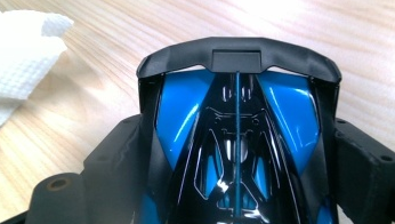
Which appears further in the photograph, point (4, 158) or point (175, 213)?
point (4, 158)

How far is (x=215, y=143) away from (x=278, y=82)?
0.027 m

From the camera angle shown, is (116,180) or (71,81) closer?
(116,180)

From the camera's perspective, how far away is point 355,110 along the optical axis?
0.127 meters

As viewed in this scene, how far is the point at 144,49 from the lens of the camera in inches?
6.93

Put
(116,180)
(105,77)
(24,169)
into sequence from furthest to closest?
(105,77), (24,169), (116,180)

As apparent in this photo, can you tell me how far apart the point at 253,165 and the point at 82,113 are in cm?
11.8

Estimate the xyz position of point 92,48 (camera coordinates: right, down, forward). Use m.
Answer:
(-0.077, -0.046, 0.184)

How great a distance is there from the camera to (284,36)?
164mm

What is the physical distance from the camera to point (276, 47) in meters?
0.077

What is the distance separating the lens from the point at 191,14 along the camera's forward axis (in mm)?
191

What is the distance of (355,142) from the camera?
0.070m

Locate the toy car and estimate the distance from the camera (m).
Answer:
(235, 167), 0.074 m

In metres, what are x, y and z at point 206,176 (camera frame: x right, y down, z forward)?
(0.003, 0.019, 0.074)

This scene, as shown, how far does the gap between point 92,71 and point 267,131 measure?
0.139m

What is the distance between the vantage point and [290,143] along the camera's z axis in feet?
0.238

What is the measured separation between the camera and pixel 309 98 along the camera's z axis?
0.074 meters

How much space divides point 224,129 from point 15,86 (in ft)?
0.431
